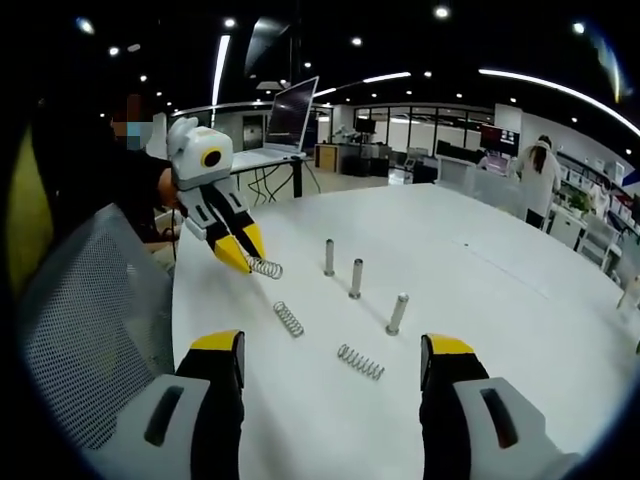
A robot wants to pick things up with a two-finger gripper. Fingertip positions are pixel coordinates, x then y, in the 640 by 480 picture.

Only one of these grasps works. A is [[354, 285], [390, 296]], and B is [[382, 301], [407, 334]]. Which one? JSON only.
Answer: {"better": "B", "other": "misses"}

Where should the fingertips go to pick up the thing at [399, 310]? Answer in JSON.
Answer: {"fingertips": [[381, 316], [411, 315]]}

